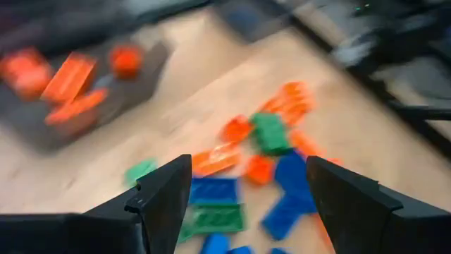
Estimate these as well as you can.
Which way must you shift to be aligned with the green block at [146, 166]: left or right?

left

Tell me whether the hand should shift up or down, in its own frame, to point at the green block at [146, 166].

down

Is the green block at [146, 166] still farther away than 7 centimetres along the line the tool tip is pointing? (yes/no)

yes

